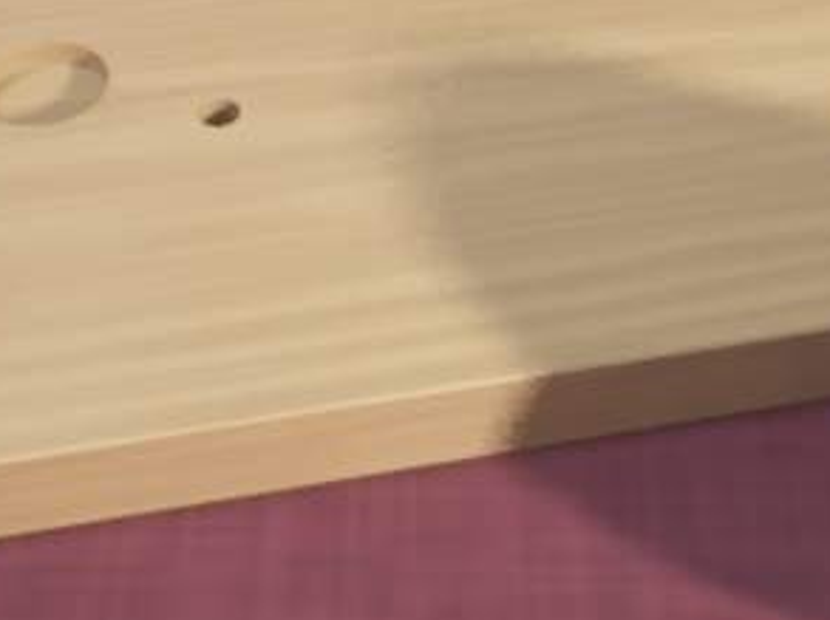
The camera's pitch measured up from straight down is 43 degrees.
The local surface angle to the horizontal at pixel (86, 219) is 0 degrees.
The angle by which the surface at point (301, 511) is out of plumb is 90 degrees.
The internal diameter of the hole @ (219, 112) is 0.6 centimeters.
